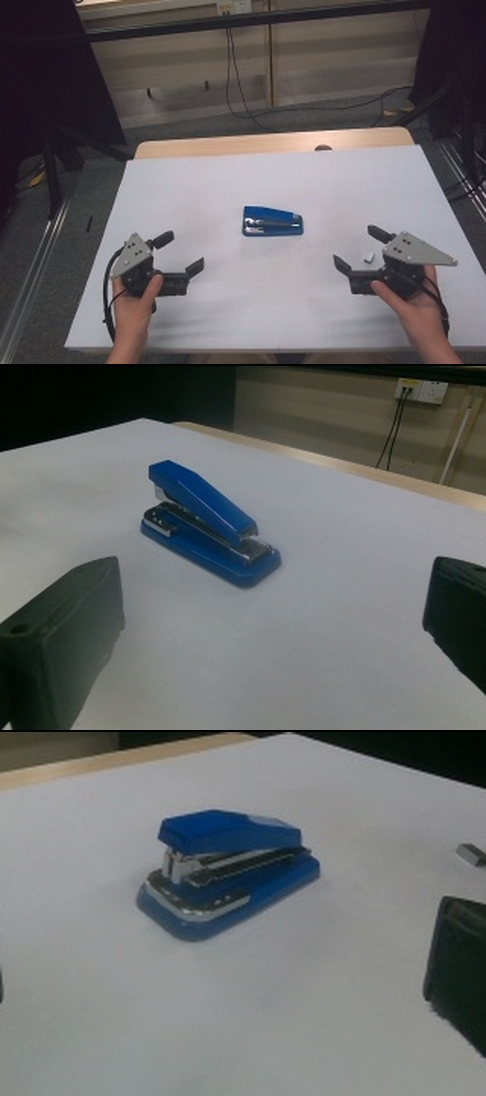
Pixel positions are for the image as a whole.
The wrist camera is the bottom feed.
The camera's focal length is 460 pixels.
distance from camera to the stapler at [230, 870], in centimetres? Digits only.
28.1
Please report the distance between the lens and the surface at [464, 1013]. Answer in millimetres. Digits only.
88
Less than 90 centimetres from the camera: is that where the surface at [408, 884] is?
Yes
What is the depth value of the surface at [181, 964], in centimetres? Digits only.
24.3
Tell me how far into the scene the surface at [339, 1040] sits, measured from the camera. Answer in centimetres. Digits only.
22.3
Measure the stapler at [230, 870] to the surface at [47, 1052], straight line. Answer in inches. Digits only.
5.8
